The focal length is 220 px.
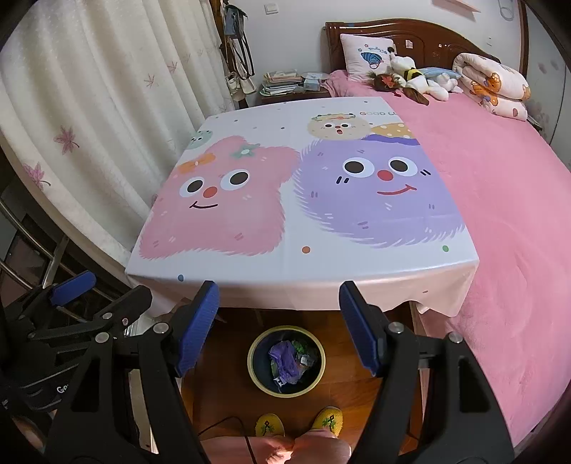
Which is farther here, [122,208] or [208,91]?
[208,91]

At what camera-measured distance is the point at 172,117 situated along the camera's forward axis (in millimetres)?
625

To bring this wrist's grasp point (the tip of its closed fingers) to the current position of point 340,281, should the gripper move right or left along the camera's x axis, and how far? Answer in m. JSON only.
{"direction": "right", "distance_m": 0.081}

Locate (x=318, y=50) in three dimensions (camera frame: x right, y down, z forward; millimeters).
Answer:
(273, -1272, 1222)

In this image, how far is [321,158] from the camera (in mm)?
451

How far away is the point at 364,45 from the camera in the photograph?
38.58 inches

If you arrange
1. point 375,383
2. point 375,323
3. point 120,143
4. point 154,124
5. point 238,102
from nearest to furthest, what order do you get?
point 375,323 → point 120,143 → point 154,124 → point 375,383 → point 238,102

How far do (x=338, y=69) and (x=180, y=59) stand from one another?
1100 millimetres

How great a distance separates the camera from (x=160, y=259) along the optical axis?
0.373m

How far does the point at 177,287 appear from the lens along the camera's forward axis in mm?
350

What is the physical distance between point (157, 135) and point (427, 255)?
744 mm

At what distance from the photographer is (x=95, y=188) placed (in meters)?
0.376

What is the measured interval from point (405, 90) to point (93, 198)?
1431mm

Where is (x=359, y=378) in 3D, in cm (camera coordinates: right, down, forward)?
(30.1, 59.8, 65.5)

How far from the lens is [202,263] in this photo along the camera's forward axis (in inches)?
13.70

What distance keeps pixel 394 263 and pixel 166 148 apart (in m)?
0.690

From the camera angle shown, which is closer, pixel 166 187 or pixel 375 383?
pixel 166 187

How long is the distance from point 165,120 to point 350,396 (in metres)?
1.192

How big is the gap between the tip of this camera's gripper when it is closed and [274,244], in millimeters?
215

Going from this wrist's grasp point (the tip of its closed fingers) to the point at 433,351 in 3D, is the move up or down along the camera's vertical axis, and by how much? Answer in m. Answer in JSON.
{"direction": "down", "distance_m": 0.022}

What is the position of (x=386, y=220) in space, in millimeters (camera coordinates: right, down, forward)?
(170, -5, 328)

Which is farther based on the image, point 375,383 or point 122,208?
point 375,383

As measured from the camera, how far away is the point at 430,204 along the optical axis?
32.7 cm

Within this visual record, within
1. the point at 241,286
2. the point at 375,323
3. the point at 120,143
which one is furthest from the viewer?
the point at 120,143

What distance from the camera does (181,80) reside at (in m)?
0.647

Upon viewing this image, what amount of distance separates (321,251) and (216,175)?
31.3 centimetres

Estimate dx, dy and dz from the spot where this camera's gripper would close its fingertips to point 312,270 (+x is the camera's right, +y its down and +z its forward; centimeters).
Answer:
(4.3, 2.9, 17.6)
